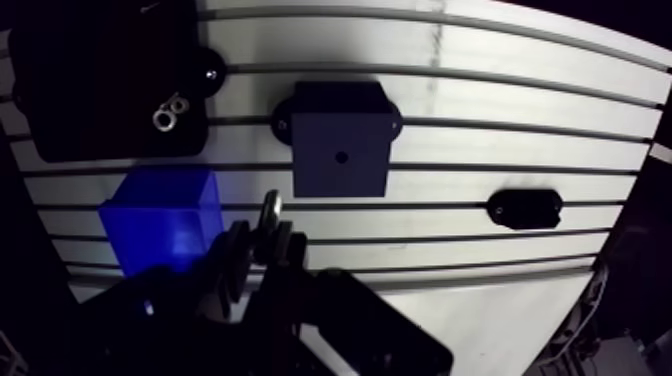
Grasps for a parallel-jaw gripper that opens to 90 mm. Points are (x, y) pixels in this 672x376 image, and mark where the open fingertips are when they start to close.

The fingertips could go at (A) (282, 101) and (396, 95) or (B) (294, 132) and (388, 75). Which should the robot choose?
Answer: A

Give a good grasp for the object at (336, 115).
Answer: [[283, 105], [395, 104]]

